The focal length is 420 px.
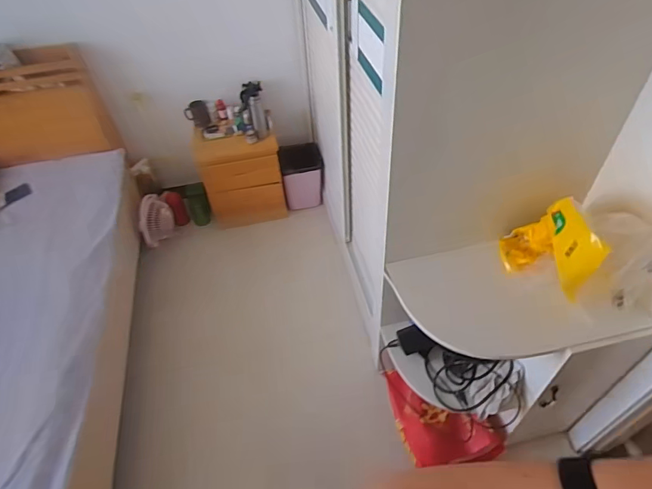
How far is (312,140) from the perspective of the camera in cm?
229.5

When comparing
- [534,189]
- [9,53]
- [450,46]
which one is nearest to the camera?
[450,46]

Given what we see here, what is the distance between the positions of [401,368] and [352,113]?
3.024ft

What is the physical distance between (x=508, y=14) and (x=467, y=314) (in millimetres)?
682

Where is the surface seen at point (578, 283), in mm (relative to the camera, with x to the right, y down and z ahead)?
(570, 89, 947)

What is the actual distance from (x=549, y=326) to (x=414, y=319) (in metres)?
0.35

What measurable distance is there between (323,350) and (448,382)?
1.01 meters

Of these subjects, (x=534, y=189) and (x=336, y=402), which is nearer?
(x=534, y=189)

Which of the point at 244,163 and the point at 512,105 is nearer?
the point at 512,105

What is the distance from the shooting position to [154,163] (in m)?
2.13

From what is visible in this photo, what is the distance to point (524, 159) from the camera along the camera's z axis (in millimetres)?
934

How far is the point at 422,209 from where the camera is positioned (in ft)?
3.22

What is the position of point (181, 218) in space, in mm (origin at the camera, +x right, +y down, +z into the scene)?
(-797, -145, 2315)

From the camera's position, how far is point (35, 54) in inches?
69.09

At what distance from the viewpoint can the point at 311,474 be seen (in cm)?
203.9

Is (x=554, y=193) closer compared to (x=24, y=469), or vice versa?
(x=554, y=193)

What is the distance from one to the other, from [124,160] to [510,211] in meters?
1.74

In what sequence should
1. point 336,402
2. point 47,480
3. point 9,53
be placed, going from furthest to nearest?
point 336,402
point 9,53
point 47,480

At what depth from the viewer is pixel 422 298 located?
3.536ft

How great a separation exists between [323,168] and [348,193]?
43.9cm

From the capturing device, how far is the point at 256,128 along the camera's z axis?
194.7cm

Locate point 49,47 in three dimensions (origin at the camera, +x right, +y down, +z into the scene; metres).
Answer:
(-1.140, -0.812, 1.732)

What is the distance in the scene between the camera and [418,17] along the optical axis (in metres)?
0.84
